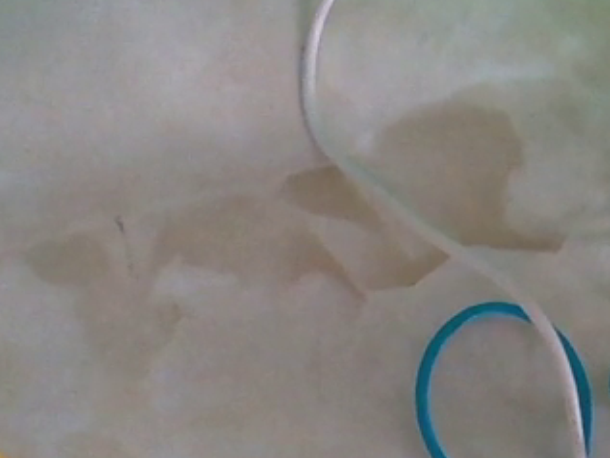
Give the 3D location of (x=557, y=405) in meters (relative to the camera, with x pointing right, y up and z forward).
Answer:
(0.041, -0.028, 0.119)

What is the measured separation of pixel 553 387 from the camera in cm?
11.9

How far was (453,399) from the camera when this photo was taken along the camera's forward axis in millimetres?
115

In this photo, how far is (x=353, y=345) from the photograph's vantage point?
11.3 centimetres

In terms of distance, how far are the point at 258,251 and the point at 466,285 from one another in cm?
3.3

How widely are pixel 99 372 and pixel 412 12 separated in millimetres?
71

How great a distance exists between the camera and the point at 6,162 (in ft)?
0.34

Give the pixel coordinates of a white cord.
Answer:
[314, 41]

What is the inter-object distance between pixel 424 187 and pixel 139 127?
43mm

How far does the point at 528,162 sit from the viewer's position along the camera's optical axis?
12.2cm

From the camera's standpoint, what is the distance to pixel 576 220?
123 millimetres

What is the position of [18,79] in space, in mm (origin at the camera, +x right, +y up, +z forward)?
(-38, 20, 106)

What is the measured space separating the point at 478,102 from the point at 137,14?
0.05 metres

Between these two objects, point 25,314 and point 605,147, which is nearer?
point 25,314

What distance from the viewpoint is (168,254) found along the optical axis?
0.356ft

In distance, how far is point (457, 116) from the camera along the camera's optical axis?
12.0 cm
